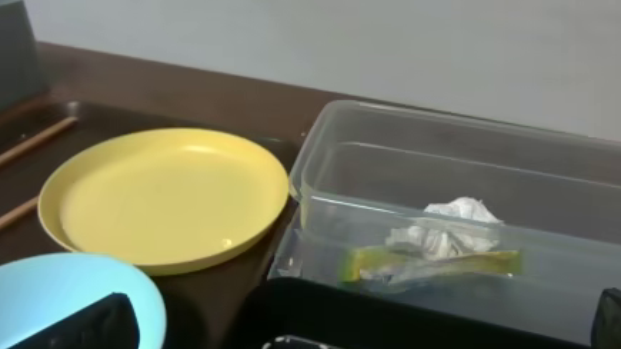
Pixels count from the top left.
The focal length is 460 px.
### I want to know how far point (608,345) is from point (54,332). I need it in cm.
9.8 cm

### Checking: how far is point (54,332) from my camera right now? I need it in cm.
8.2 cm

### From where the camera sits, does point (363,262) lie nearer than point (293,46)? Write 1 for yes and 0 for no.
1

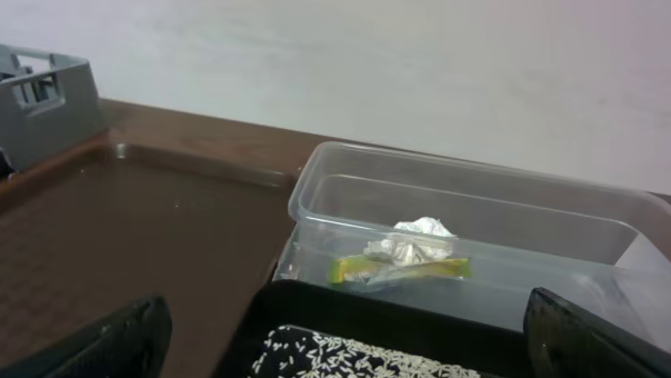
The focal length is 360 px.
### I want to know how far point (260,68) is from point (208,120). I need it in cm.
12.9 cm

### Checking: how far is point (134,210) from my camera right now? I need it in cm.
38.9 cm

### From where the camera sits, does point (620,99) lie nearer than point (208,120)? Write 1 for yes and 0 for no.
1

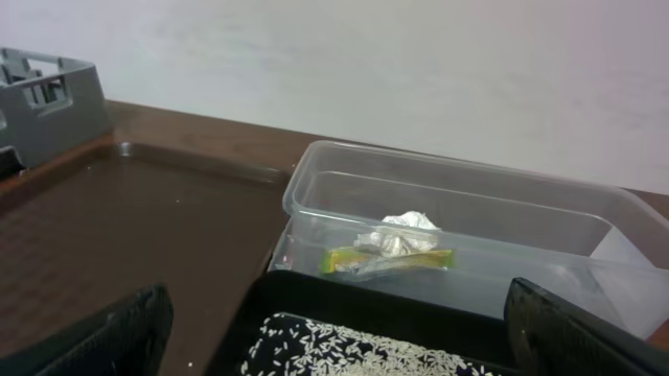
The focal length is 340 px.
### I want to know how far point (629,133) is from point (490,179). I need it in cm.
34.6 cm

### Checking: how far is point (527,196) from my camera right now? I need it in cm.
34.0 cm

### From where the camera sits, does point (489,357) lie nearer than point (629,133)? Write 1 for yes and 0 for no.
1

